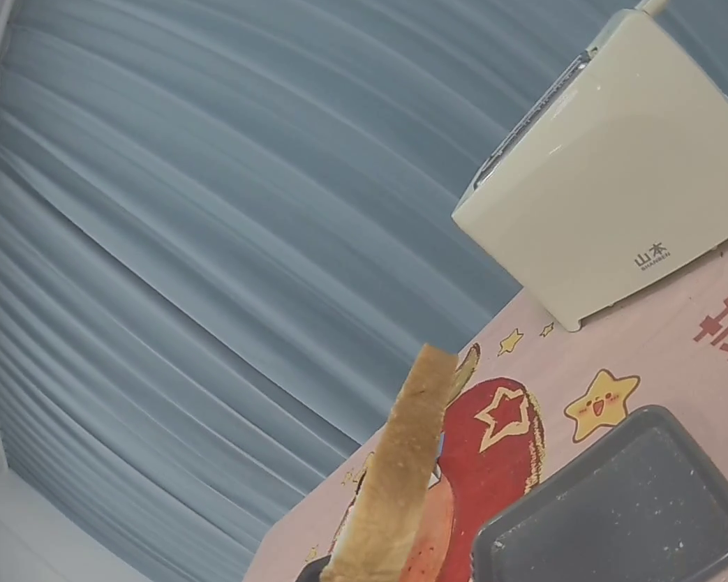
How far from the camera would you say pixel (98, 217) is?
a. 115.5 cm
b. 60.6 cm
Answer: a
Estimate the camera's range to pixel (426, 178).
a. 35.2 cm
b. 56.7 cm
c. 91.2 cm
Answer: c
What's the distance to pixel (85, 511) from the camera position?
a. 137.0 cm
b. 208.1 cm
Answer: b
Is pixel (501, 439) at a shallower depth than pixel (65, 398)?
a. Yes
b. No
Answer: a
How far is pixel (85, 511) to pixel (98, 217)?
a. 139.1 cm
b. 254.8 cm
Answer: b
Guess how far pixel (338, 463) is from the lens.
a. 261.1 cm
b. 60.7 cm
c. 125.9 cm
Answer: c
